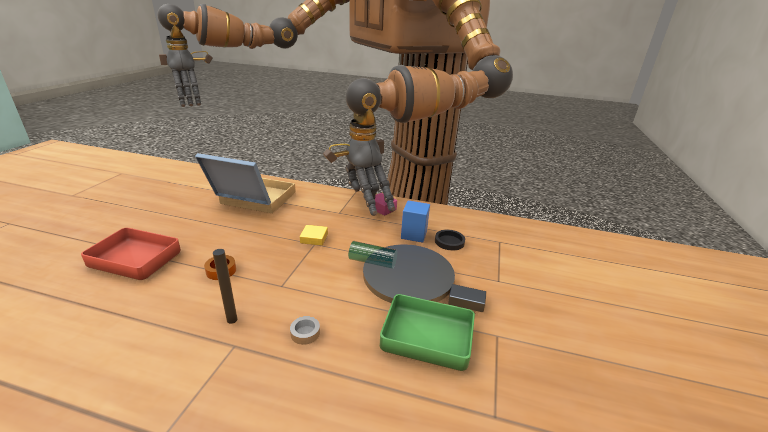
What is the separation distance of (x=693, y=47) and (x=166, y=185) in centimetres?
453.9

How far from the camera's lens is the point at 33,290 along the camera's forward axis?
0.646 m

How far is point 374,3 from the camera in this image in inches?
46.46

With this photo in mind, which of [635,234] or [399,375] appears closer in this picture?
[399,375]

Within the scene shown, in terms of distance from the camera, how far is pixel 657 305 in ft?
2.256

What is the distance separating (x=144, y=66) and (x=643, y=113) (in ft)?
21.991

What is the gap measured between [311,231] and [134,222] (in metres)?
0.391

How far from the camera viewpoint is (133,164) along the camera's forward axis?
110.7 cm

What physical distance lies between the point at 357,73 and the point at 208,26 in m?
5.669

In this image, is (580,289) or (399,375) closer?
(399,375)

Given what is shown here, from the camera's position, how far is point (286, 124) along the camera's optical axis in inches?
157.99

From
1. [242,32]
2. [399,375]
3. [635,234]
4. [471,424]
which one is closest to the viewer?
[471,424]

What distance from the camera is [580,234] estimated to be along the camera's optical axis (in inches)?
34.95

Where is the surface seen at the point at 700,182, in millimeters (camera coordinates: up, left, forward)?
(267, -2525, 3100)

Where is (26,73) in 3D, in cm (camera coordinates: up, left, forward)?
(157.2, 394.4, 428.7)

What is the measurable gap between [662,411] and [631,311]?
198 mm

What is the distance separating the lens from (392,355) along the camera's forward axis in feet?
1.852

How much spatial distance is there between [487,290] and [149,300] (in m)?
0.575

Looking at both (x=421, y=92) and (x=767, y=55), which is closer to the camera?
(x=421, y=92)

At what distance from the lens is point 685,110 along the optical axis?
353.4cm

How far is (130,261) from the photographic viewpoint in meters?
0.720

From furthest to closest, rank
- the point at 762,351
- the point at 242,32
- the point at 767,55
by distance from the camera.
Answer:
the point at 767,55
the point at 242,32
the point at 762,351

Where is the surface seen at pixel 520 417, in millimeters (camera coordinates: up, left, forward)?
(-254, -172, 490)
